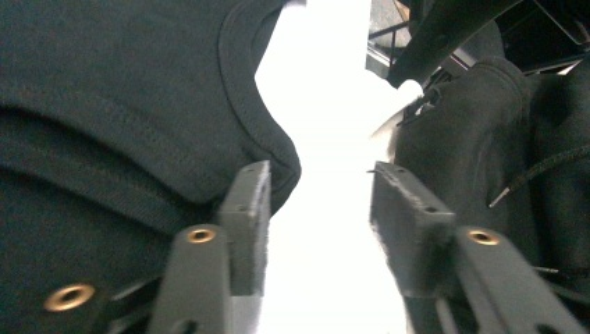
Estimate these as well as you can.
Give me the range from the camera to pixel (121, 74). 129 mm
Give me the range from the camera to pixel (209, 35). 158 mm
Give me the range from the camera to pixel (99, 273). 100 mm
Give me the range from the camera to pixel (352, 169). 171 mm
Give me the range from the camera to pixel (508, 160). 254 mm
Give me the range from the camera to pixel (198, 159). 122 mm
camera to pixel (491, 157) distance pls 251 mm
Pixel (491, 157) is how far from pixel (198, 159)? 241 mm
